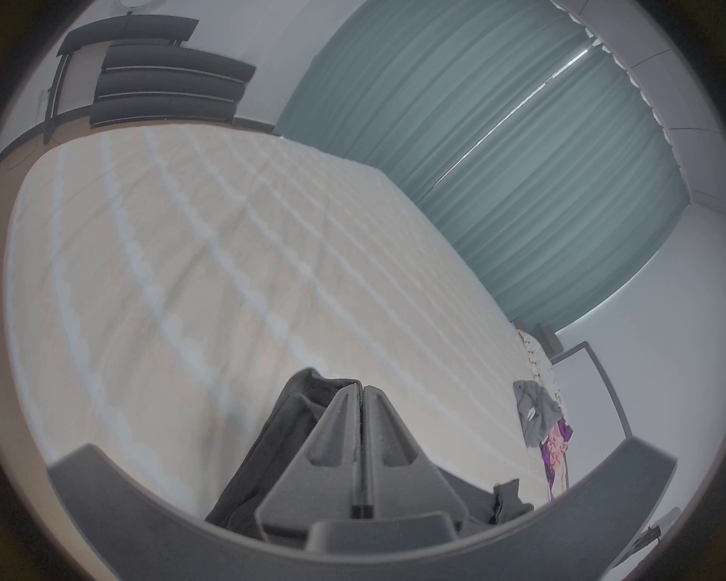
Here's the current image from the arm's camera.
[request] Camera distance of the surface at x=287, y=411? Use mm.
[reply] 134 millimeters
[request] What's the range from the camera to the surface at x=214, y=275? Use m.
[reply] 0.159 meters
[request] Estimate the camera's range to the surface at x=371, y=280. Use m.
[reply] 0.328 meters
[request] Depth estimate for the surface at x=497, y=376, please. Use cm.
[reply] 47.2 centimeters
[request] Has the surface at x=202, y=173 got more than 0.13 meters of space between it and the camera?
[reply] Yes
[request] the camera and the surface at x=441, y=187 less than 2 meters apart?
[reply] Yes
